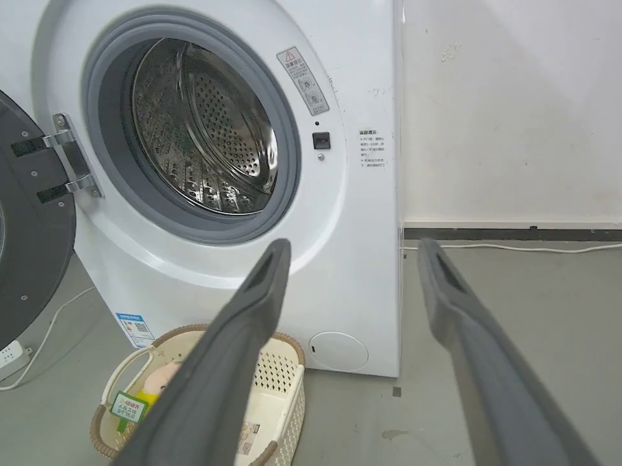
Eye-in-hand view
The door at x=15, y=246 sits 0.488 metres from the camera.
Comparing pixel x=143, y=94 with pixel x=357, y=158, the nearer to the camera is pixel x=357, y=158.
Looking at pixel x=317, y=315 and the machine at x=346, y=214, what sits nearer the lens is the machine at x=346, y=214.
